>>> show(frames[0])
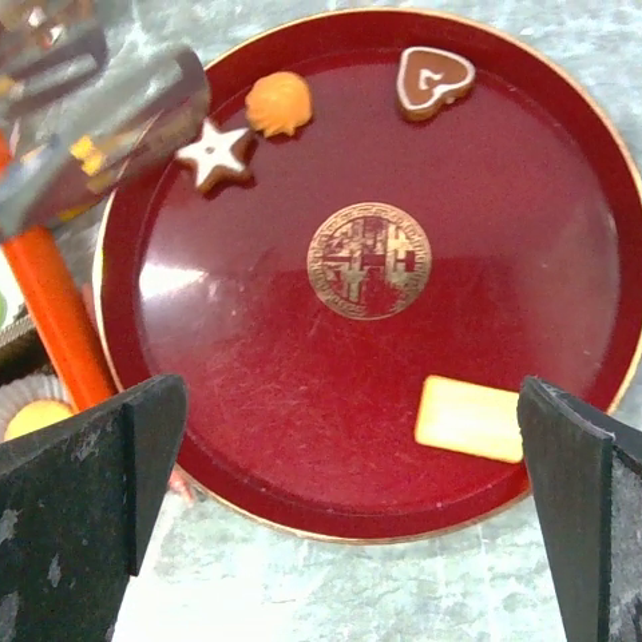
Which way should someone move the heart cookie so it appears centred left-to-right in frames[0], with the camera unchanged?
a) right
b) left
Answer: b) left
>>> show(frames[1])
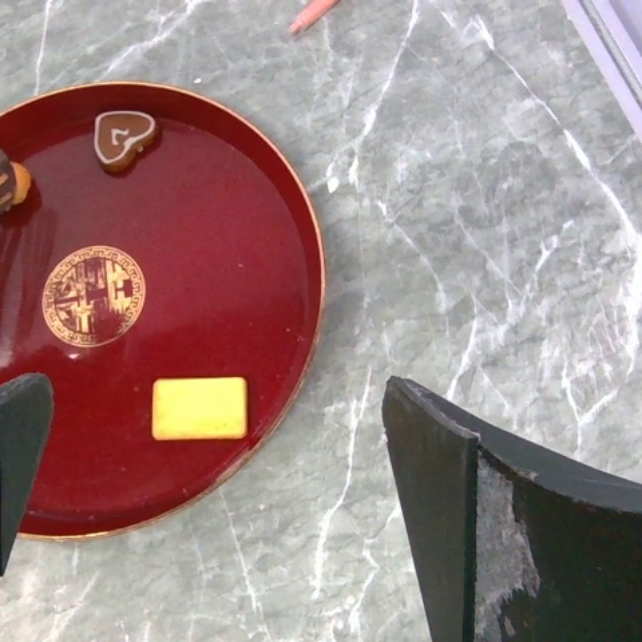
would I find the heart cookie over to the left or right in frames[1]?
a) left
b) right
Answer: a) left
